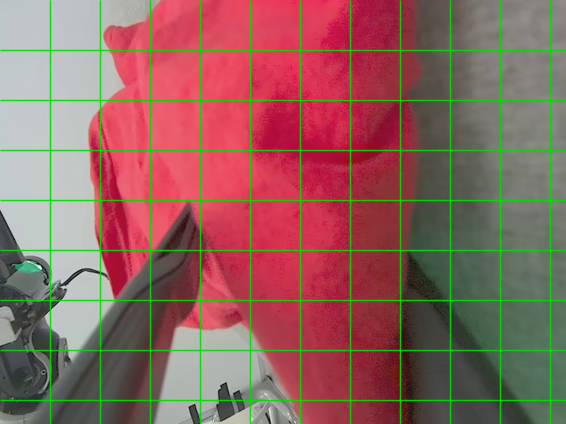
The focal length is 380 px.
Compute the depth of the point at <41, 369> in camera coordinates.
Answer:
approximately 28.6cm
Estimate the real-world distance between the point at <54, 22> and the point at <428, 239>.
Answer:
approximately 94.1cm
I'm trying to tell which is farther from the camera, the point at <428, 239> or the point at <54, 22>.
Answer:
the point at <54, 22>
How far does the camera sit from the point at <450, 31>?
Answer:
approximately 6.6cm
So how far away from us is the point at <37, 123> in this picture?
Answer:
approximately 74.6cm
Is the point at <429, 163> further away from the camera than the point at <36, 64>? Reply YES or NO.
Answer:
NO
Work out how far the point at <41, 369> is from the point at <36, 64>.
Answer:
approximately 71.7cm
